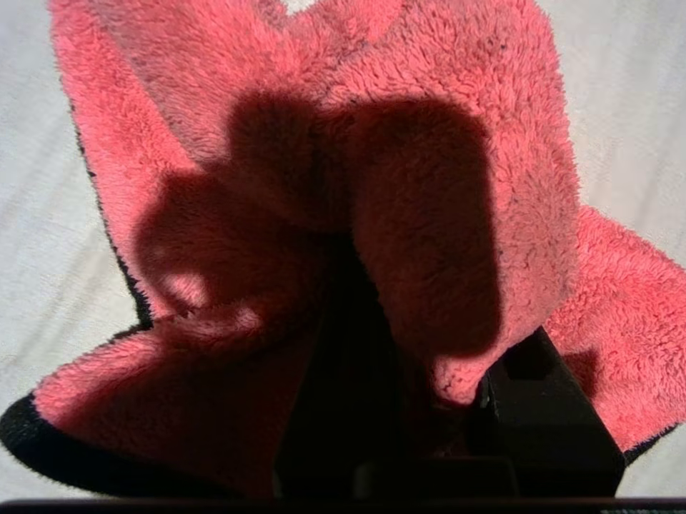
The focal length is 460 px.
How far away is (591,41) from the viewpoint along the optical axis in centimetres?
13.8

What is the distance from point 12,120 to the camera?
133 millimetres

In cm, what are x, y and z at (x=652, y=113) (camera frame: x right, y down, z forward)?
(10.1, -4.7, 14.0)

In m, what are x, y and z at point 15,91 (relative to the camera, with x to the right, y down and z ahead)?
(-0.089, -0.045, 0.133)

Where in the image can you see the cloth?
[440, 142]

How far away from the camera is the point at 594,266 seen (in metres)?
0.112

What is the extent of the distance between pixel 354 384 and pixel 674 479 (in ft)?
0.476

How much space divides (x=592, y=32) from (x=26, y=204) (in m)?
0.175

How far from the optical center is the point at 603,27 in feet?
0.452

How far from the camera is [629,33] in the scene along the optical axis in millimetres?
138

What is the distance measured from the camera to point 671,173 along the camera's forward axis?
0.463 feet

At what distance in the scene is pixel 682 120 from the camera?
0.460 feet

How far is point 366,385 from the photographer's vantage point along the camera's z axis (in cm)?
7.9
